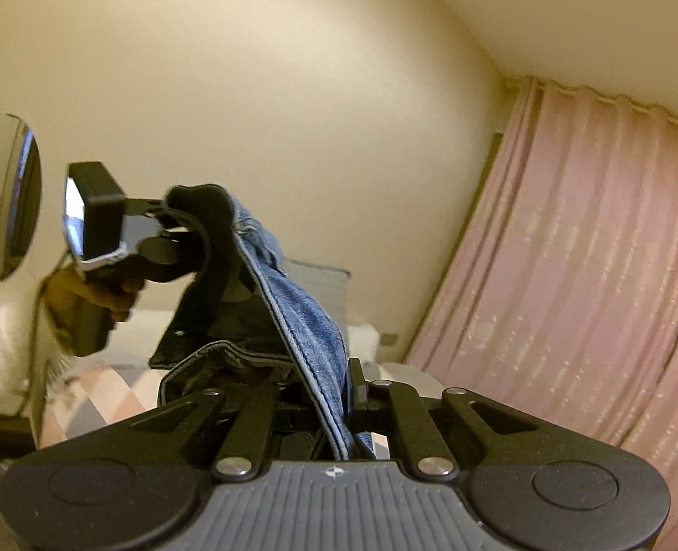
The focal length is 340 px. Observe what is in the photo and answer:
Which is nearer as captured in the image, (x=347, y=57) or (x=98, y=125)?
(x=98, y=125)

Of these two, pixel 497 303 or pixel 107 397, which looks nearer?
pixel 107 397

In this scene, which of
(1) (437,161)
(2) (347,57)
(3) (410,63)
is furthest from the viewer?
(1) (437,161)

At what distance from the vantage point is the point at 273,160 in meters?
1.213

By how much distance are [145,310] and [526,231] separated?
192.3cm

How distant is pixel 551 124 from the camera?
165.6cm

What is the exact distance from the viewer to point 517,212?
1.792 metres

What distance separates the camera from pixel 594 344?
1.368 m

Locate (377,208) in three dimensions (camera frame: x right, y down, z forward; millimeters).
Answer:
(182, -320, 1605)

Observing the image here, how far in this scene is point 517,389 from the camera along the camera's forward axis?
1.640 metres

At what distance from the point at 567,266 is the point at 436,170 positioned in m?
0.897

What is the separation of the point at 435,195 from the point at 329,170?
0.721 metres

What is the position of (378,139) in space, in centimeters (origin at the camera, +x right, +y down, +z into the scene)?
(17.7, -61.9, 145.5)

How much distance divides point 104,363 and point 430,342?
179.7 centimetres

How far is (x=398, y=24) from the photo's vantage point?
126.7cm

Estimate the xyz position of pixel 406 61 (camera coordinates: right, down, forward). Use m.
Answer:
(0.321, -1.027, 1.376)

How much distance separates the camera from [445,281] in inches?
80.12

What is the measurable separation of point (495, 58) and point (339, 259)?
65.41 inches

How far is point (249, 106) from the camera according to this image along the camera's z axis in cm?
107.3

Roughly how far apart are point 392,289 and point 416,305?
287mm

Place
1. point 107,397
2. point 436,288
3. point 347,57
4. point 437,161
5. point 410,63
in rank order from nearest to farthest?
point 107,397
point 347,57
point 410,63
point 437,161
point 436,288

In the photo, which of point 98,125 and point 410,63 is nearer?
point 98,125

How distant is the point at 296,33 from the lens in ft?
3.434
